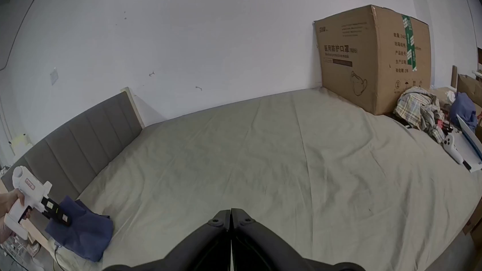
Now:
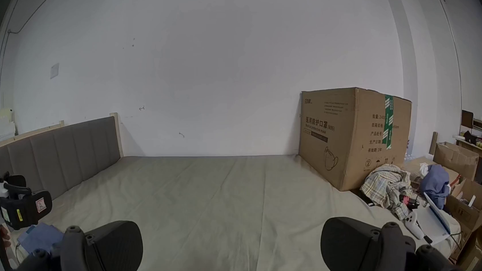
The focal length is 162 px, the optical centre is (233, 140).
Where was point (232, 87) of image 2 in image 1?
[239, 27]
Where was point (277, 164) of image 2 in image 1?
[303, 96]
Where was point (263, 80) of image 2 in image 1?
[271, 15]
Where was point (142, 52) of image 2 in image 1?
[136, 21]
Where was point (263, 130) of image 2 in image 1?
[282, 66]
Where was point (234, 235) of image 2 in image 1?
[279, 168]
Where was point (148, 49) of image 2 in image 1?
[142, 16]
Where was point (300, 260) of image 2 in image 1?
[354, 184]
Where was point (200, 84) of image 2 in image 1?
[205, 32]
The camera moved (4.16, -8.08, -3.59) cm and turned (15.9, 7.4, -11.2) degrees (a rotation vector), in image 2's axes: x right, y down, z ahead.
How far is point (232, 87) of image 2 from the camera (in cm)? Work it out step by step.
Same point in image 1: (239, 27)
Lens distortion: too large to triangulate
Estimated depth ≈ 114.7 cm
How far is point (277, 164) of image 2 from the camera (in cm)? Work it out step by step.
Same point in image 1: (303, 96)
Lens distortion: too large to triangulate
Estimated depth ≈ 104.6 cm
